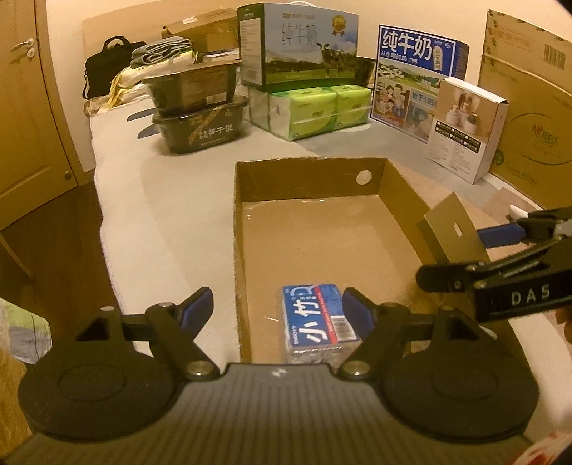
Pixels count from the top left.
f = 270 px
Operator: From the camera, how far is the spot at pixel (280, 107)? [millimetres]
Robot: 506
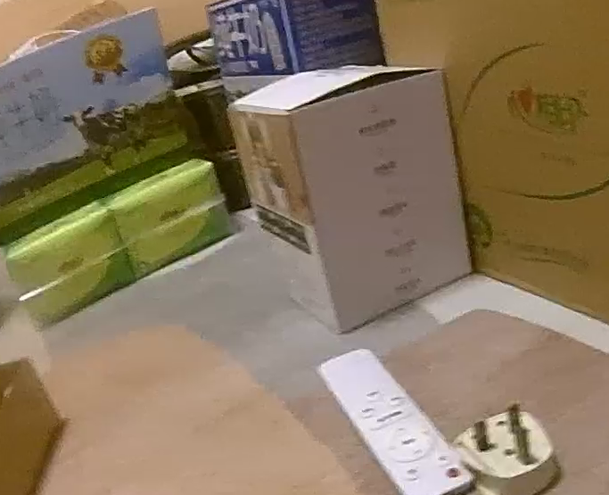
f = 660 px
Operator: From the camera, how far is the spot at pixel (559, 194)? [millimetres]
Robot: 439
